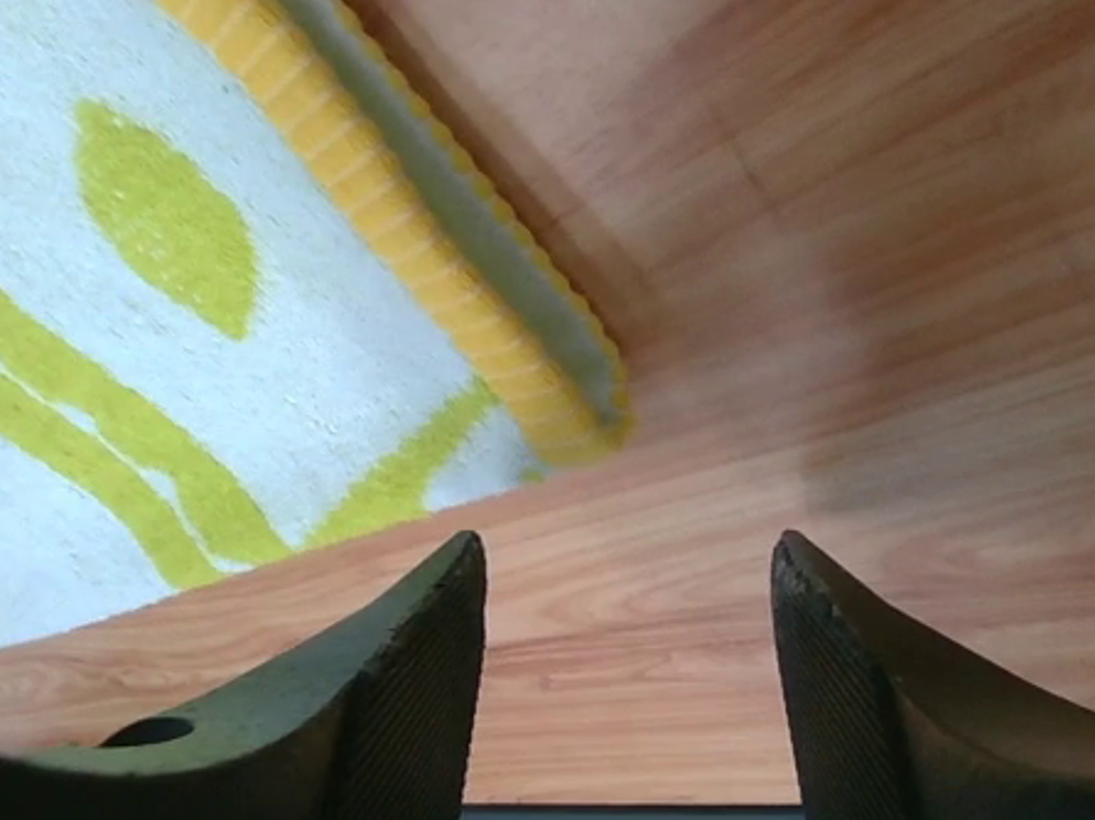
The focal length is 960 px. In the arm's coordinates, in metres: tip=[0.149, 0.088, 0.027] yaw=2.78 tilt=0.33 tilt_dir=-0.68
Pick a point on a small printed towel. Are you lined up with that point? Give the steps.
Small printed towel: pixel (187, 340)
Where the gripper would land: (660, 486)
Offset right in the image ≈ -0.088 m
Offset up in the image ≈ 0.013 m
Image right, in the arm's axes = (cos(yaw), sin(yaw)) = (cos(2.78), sin(2.78)) = (-0.935, 0.354)
Image up, in the arm's axes = (-sin(yaw), cos(yaw)) = (-0.354, -0.935)
Move = offset right × image right + offset up × image up = -0.088 × (-0.935, 0.354) + 0.013 × (-0.354, -0.935) = (0.078, -0.043) m
Goal = tip + move = (0.149, 0.088) + (0.078, -0.043) = (0.227, 0.045) m
Distance to move = √(0.078² + (-0.043)²) = 0.089 m
Lined up (within 0.02 m)? 0.089 ≥ 0.02, so no
